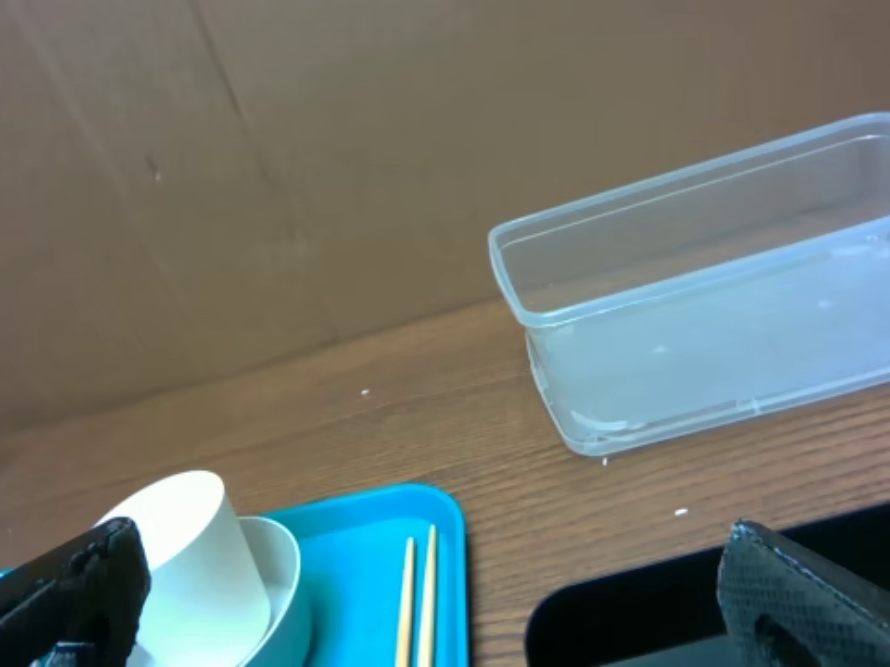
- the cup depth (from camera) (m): 0.279
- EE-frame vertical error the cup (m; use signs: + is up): -0.163
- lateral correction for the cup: left
